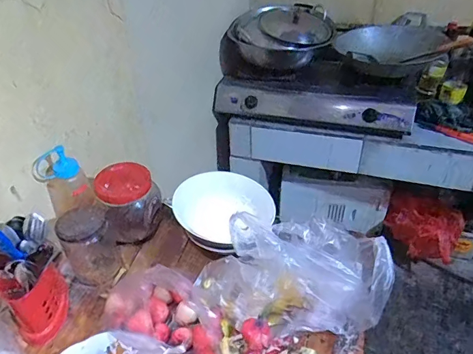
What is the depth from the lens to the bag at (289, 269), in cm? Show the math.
Edges: (201, 270), (391, 289)
Physical size parallel to the image plane ~ 29.5 cm
Apparent size = sqrt((391 - 201)**2 + (289 - 270)**2) = 191 px
Focal length ~ 410 px
Depth = focal length * physical size / apparent size = 410 * 29.5 / 191 = 63.3 cm
